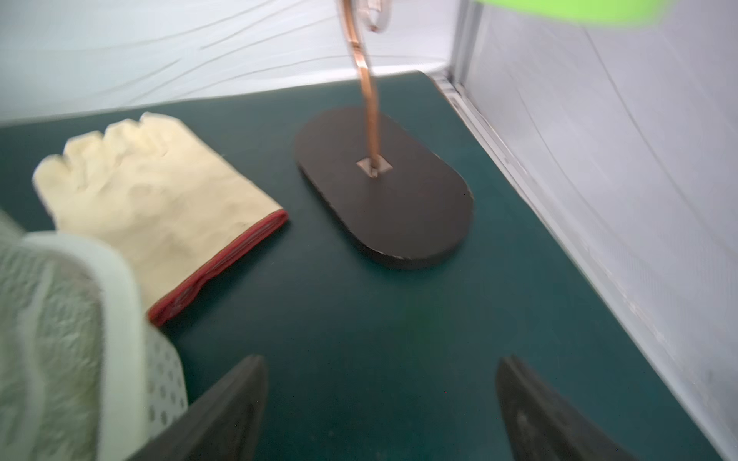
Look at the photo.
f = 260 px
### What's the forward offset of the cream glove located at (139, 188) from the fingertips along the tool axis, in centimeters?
17.9 centimeters.

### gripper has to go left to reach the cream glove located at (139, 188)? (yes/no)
Yes

